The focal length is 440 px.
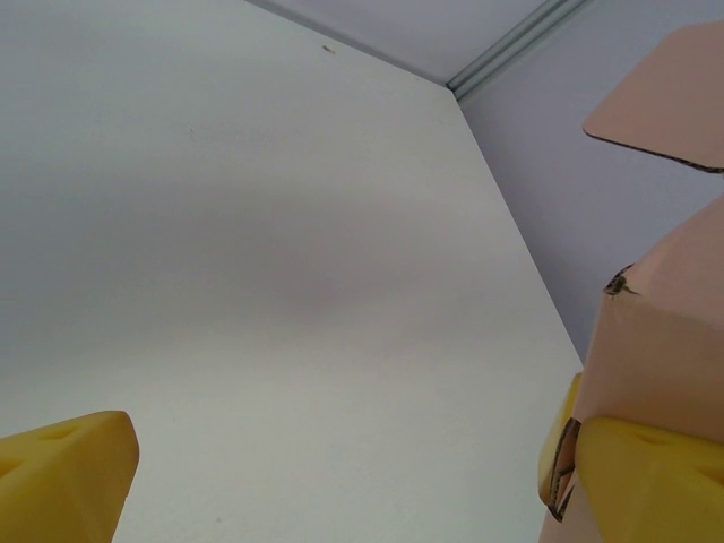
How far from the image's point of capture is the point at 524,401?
49.2cm

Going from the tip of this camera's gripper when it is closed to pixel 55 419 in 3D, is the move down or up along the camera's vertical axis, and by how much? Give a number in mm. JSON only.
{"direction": "down", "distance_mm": 31}

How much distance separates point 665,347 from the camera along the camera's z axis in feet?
0.25

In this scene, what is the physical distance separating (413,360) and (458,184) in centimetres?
31.7

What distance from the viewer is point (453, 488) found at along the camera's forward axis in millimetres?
352

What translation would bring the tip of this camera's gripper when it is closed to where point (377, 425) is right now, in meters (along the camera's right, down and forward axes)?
(0.012, 0.079, 0.232)

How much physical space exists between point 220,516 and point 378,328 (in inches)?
7.40

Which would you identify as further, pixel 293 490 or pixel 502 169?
pixel 502 169

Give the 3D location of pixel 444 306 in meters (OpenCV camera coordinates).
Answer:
(0.089, 0.035, 0.457)

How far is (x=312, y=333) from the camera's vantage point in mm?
320

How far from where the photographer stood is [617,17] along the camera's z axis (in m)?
0.63

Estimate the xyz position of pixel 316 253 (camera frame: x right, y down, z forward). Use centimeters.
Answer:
(-3.3, -1.4, 35.7)

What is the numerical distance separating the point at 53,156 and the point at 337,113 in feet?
0.95

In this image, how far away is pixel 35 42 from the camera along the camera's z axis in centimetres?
26.2

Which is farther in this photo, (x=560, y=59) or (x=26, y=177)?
(x=560, y=59)

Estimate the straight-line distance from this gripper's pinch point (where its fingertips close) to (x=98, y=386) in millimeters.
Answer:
173

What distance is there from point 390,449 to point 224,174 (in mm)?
235

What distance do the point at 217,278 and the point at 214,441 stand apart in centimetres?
9.9

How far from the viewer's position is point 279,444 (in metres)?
0.27

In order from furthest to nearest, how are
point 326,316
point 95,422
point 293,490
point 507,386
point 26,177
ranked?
1. point 507,386
2. point 326,316
3. point 293,490
4. point 26,177
5. point 95,422

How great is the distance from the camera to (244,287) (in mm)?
295

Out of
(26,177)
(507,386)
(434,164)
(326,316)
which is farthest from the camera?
(434,164)

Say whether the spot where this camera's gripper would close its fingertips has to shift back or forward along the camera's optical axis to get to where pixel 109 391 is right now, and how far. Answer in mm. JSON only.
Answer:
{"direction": "forward", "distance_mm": 120}

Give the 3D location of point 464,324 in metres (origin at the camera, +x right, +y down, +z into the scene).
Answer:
(0.113, 0.056, 0.470)

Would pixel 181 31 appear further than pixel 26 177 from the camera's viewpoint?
Yes

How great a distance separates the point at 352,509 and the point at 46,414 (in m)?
0.18

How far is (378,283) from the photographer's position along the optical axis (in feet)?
1.30
